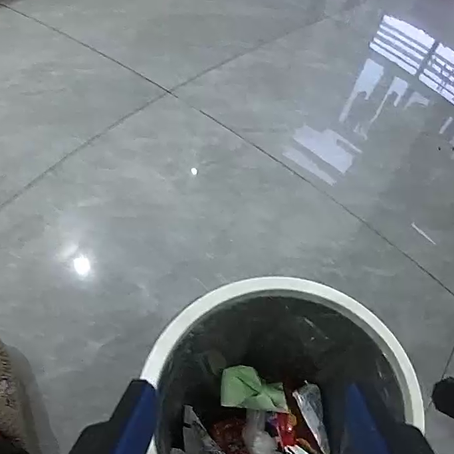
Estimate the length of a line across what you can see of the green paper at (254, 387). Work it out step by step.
Physical span ≈ 7.1 cm
Edge pixels: (220, 384), (283, 391)
Span in pixels = √((283 - 220)² + (391 - 384)²) = 63 px
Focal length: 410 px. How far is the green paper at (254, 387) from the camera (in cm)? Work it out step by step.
Distance = focal length · physical span / span in pixels = 410 · 7.1 / 63 = 46.2 cm
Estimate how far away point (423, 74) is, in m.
1.204
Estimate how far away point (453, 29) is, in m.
1.592
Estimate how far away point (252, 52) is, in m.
1.003
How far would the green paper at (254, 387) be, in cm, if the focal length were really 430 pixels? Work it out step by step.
Distance = focal length · physical span / span in pixels = 430 · 7.1 / 63 = 48.5 cm
